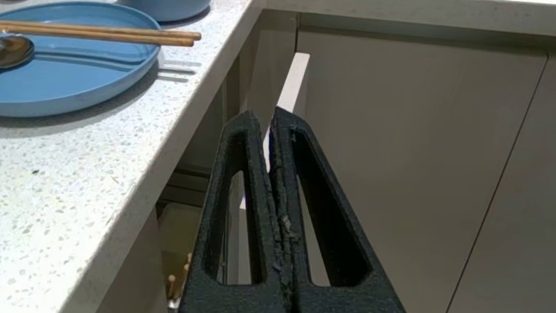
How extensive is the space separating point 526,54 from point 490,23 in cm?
7.3

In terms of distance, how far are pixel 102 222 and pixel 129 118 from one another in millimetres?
123

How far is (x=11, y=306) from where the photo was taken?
266 mm

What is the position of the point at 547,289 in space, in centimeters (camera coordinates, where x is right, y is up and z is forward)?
(46.6, -23.2, 96.6)

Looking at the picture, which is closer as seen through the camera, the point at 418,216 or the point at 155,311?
the point at 155,311

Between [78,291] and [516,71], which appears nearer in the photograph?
[78,291]

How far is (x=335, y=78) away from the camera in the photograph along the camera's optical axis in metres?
0.765

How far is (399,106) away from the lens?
0.776m

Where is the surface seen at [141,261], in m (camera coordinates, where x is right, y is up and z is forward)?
(-0.124, -0.094, 0.453)

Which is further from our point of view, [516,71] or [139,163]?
[516,71]

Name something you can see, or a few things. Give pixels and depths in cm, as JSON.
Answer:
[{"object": "pale-blue oval plate", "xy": [53, 70], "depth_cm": 46.2}]

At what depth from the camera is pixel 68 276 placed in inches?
11.19

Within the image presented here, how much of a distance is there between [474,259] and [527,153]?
242mm

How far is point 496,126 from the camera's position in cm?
77.3

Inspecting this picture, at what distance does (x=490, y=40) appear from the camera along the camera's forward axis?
695mm

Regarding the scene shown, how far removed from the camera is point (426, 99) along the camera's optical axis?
2.505 ft

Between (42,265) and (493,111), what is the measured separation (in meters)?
0.652

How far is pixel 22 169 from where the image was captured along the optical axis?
35.5 centimetres
